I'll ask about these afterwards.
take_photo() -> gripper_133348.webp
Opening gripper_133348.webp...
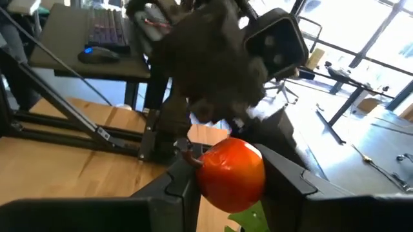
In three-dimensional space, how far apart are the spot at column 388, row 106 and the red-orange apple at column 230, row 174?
5.62m.

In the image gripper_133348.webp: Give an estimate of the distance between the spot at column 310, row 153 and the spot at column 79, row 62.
2.34m.

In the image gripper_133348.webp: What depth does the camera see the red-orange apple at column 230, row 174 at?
0.08m.

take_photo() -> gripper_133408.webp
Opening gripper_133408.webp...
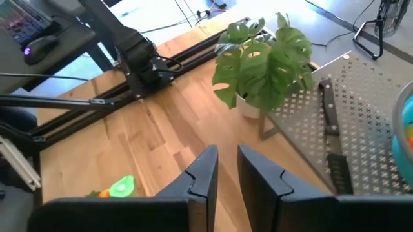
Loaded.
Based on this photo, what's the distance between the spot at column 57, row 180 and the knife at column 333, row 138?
0.60m.

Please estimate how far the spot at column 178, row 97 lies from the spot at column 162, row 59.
0.15m.

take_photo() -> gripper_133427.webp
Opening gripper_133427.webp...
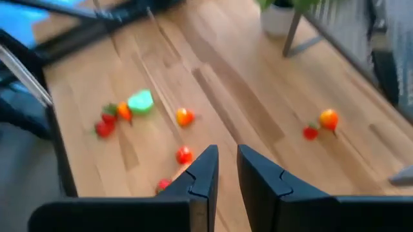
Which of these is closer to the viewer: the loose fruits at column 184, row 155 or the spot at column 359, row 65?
The spot at column 359, row 65.

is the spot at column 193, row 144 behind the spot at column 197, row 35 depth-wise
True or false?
False.

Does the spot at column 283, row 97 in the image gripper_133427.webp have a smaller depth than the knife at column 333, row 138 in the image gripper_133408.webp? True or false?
False.

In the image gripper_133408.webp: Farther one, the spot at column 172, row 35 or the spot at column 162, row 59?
The spot at column 172, row 35.

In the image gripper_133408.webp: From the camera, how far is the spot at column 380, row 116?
0.31m.

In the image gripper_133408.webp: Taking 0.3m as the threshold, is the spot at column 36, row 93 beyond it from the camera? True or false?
True.

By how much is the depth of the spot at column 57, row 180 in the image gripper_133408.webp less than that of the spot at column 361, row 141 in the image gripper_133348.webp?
2.46m.

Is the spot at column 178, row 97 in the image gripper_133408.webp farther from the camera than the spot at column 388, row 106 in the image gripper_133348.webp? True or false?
False.

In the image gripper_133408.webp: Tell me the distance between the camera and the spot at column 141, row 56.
0.51m.

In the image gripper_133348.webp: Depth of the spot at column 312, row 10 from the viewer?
3.15m.

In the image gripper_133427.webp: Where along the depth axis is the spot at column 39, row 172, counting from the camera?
1.29m.

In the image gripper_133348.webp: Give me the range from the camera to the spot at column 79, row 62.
0.67m.

